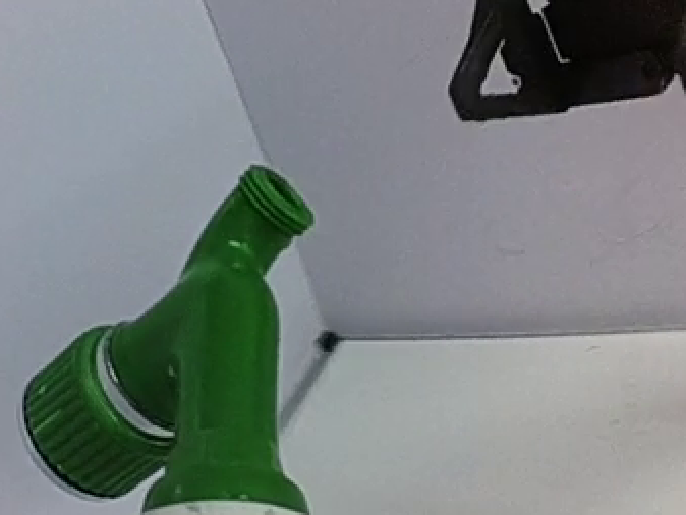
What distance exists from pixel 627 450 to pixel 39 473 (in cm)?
60.4

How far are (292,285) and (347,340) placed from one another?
115mm

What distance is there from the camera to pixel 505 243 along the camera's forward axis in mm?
855

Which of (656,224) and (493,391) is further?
(493,391)

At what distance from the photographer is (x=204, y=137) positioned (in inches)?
34.56

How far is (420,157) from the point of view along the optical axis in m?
0.84

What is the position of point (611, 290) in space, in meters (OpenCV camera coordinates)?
(0.337, 0.042, 0.826)

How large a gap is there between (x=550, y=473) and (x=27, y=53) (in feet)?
2.25

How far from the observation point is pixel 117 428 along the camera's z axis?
16.4 cm

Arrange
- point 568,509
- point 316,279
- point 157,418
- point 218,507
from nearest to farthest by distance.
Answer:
1. point 218,507
2. point 157,418
3. point 568,509
4. point 316,279

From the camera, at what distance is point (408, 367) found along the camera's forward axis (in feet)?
3.01

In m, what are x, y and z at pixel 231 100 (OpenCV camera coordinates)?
(-0.150, -0.213, 0.917)

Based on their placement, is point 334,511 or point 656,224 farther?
point 656,224

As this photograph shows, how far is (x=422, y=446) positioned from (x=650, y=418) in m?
0.26

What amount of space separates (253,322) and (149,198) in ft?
2.23

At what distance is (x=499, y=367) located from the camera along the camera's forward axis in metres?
0.87

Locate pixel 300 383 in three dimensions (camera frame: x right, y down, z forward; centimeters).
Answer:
(-5.7, 17.4, 94.4)

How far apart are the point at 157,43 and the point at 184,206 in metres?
0.20

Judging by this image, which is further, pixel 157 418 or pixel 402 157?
pixel 402 157

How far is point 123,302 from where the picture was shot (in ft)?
2.40

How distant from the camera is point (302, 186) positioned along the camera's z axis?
36.60 inches

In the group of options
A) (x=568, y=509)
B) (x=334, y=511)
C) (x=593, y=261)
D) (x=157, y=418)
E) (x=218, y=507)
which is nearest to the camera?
(x=218, y=507)

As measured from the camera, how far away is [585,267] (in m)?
0.83
